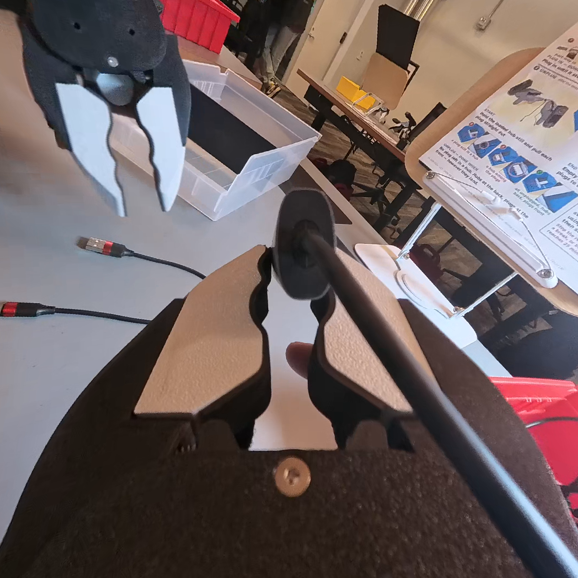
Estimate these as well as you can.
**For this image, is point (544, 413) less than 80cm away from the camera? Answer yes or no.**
Yes

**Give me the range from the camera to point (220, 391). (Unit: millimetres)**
69mm

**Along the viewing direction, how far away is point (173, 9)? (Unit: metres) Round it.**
0.66m

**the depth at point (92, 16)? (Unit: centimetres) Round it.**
17cm

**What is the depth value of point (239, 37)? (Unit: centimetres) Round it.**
303cm

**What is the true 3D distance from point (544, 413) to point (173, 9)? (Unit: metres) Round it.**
1.03m

